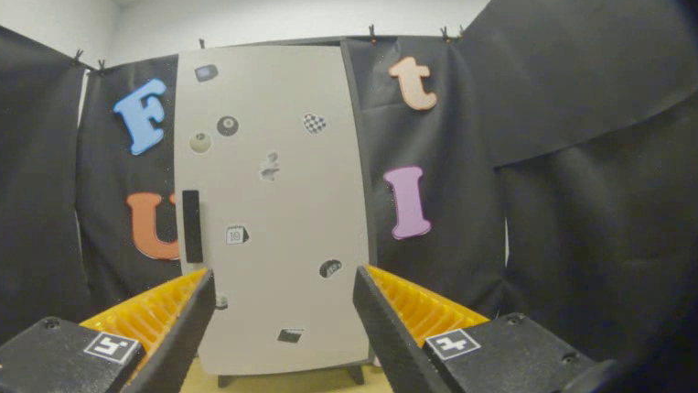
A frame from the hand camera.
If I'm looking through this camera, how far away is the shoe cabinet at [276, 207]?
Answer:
~55.9 centimeters.
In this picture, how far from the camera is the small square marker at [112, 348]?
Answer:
~5.6 centimeters.
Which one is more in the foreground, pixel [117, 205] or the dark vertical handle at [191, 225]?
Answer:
The dark vertical handle at [191, 225].
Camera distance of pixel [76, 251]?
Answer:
~82.3 centimeters.
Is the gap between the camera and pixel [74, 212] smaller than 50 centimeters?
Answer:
No.
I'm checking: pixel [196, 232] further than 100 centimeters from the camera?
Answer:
No.
